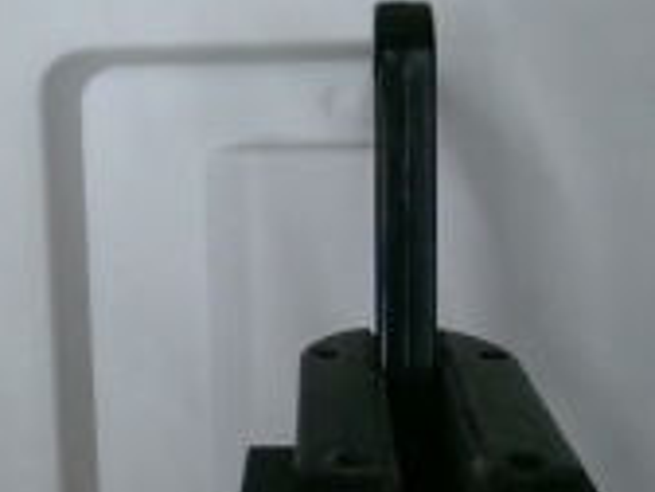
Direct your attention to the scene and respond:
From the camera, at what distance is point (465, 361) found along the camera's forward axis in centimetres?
9.9

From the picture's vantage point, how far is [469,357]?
101 mm

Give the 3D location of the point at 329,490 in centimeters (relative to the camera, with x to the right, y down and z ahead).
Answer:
(0.0, 2.2, 7.4)

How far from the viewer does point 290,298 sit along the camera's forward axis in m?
0.15

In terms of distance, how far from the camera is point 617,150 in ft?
0.52

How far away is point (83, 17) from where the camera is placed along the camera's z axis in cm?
14.1

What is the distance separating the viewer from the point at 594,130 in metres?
0.15

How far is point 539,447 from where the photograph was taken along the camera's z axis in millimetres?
78

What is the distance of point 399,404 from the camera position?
0.305 ft

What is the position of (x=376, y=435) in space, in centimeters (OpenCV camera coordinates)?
(0.5, 1.9, 8.2)

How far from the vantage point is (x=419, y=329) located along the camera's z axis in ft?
0.31

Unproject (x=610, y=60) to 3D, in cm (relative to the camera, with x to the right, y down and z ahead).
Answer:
(5.1, -3.3, 15.8)
